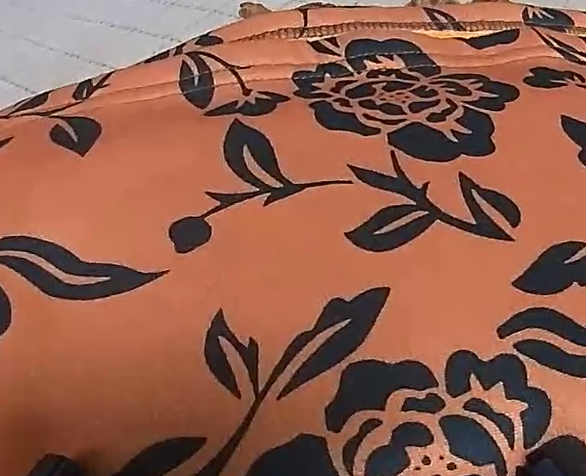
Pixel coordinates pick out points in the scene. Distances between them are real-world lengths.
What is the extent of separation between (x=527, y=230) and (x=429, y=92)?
6.9 centimetres

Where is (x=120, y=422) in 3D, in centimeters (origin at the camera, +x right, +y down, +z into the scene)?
(-3.8, 4.0, 10.7)

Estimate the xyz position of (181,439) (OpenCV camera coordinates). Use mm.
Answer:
(-24, 42, 104)

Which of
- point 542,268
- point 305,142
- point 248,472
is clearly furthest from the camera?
point 305,142

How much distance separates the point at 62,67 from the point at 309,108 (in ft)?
0.498

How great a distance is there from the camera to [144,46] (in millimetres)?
249

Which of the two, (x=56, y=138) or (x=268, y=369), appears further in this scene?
(x=56, y=138)

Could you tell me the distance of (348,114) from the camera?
17.0cm

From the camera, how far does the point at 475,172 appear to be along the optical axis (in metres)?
0.150

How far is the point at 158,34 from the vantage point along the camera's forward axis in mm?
255

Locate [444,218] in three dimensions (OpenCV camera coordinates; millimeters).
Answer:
(40, -6, 138)

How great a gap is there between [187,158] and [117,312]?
0.180 ft

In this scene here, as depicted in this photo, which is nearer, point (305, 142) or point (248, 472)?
point (248, 472)

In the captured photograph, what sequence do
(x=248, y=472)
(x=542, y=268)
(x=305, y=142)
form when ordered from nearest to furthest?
1. (x=248, y=472)
2. (x=542, y=268)
3. (x=305, y=142)

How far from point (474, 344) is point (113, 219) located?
10.1 cm

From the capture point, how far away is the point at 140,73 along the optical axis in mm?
193

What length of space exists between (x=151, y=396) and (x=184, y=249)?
0.041m

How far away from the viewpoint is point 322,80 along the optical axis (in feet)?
0.621

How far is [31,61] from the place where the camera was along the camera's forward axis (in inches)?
10.18

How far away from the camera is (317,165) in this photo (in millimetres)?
154

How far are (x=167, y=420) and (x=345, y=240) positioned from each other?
0.203 feet

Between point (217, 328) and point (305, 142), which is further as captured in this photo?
point (305, 142)

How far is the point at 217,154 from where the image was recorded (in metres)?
0.158
